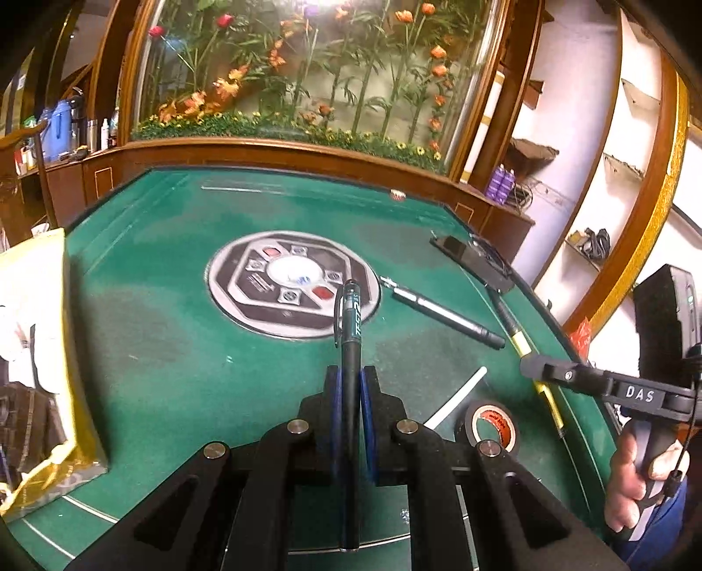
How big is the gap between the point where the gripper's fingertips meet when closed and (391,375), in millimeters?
100

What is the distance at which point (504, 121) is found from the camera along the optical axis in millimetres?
1106

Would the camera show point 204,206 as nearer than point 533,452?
No

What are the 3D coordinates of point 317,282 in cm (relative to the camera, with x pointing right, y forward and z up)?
(-3.2, 29.2, 2.3)

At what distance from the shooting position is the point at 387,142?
1206 mm

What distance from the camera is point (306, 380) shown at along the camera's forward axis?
19.8cm

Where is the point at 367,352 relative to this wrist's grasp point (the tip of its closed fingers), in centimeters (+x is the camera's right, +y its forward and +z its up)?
(1.9, 10.4, -0.8)

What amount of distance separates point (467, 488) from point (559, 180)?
1.829m

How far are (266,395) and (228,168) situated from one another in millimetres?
583

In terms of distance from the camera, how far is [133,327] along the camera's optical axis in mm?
183

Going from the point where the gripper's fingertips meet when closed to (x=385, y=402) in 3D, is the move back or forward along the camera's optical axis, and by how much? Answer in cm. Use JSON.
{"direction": "back", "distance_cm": 3.7}

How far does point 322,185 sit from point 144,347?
0.517 meters

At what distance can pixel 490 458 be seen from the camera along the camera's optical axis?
5.9cm

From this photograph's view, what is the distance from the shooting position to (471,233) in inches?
22.28

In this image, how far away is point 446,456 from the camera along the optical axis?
2.56 inches

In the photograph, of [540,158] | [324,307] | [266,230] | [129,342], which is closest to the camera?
[129,342]

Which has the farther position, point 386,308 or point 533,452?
point 386,308

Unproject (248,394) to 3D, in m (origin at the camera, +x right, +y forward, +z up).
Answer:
(-0.070, 0.176, -0.065)

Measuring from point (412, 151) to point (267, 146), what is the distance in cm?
73.8

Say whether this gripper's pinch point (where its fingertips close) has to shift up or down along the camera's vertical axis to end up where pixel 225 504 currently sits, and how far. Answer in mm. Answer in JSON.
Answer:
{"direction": "down", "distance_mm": 21}

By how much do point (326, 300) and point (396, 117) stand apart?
132.5 cm

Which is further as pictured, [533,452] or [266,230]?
[266,230]

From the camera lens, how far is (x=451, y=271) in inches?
15.64

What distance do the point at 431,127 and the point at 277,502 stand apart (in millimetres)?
1585

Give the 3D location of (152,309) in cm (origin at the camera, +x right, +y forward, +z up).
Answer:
(-18.2, 20.4, -0.6)

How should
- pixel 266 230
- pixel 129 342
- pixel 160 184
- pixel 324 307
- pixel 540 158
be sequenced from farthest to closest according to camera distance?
1. pixel 540 158
2. pixel 160 184
3. pixel 266 230
4. pixel 324 307
5. pixel 129 342

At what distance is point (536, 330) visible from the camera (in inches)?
13.16
